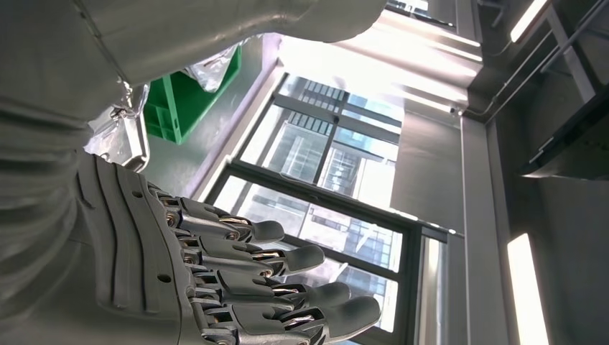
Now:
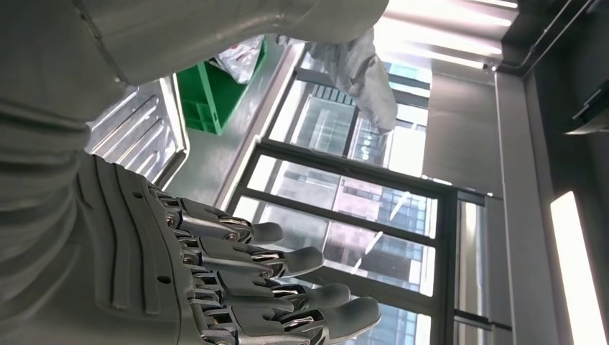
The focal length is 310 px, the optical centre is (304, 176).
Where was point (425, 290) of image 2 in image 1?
[386, 325]
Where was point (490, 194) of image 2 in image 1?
[453, 231]
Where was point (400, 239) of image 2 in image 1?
[364, 272]
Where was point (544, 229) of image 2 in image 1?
[501, 269]
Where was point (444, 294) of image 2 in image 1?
[405, 330]
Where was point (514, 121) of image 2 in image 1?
[477, 164]
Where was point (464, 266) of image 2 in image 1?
[425, 302]
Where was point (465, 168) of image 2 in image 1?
[430, 204]
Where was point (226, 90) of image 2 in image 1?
[192, 98]
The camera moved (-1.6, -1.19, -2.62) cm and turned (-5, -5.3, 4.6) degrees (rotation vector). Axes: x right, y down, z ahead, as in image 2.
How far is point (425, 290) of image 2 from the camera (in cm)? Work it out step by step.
In image 1: (386, 325)
Lens distortion: small
Without the rotation = (386, 325) rotated by (5, 5.3, -4.6) degrees = (425, 289)
Disparity in y = 289 − 290 = -1 px, too small to triangulate
Depth by eye ≈ 256.8 cm
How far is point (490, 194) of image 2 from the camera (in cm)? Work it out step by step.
In image 1: (453, 231)
Lens distortion: small
Without the rotation = (453, 231) rotated by (5, 5.3, -4.6) degrees = (491, 192)
Disparity in y = 192 − 194 = -2 px, too small to triangulate
Depth by eye ≈ 272.9 cm
